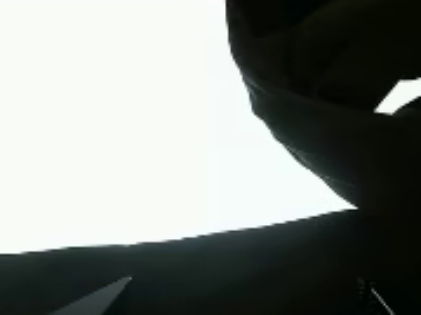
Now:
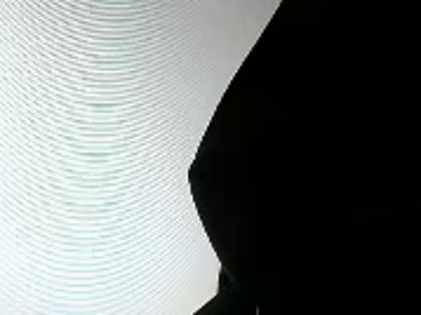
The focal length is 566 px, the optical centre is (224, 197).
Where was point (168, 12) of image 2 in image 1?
out of view
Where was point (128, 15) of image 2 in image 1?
out of view
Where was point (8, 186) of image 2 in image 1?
[210, 15]
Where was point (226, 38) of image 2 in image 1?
out of view
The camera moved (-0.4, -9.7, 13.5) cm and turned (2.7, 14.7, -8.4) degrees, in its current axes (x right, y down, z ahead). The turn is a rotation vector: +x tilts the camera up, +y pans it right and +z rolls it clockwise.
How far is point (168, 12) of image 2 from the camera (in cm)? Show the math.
Match in image 1: out of view, so can't triangulate
Depth ≈ 22.1 cm
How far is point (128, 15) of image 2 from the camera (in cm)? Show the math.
Match in image 1: out of view, so can't triangulate
Depth ≈ 21.4 cm
